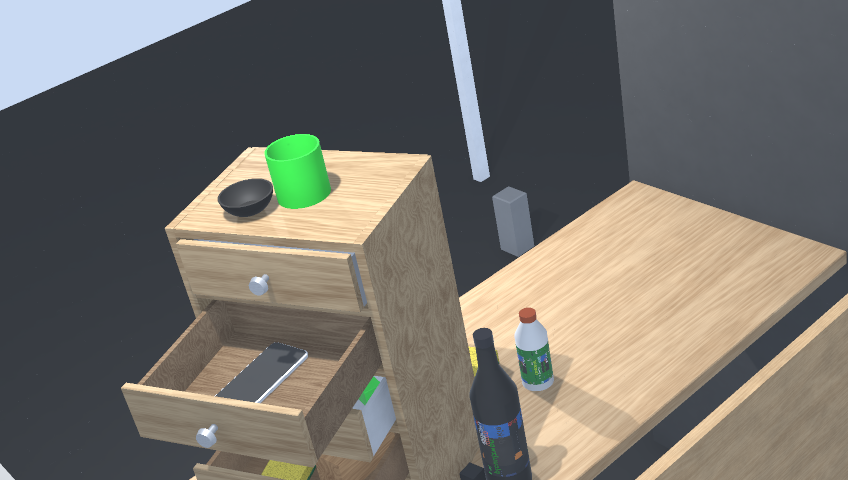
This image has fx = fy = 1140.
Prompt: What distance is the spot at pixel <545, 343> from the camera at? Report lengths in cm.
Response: ~201 centimetres

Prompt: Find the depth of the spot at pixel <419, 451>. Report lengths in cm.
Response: ~172 centimetres

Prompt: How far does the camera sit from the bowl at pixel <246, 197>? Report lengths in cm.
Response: ~166 centimetres

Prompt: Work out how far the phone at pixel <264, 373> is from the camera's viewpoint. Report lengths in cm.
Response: ~165 centimetres

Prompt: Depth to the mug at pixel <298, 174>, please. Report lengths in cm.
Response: ~159 centimetres

